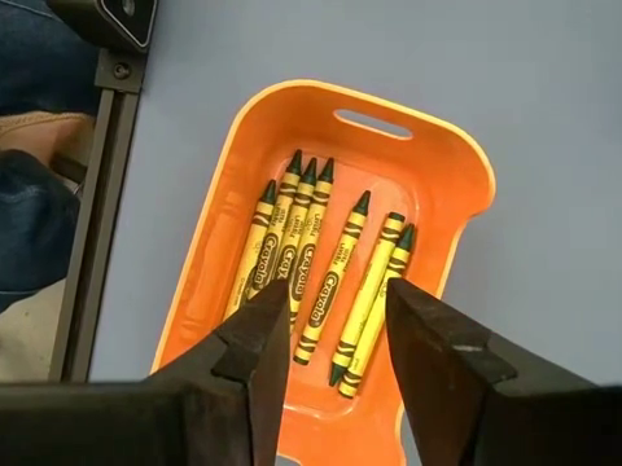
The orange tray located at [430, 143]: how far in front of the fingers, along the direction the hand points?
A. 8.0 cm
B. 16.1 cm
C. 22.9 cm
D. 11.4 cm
A.
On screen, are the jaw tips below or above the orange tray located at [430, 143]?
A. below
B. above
A.
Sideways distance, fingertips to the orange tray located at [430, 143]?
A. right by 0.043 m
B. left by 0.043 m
A.
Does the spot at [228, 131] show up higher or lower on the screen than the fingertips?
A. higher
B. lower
A.
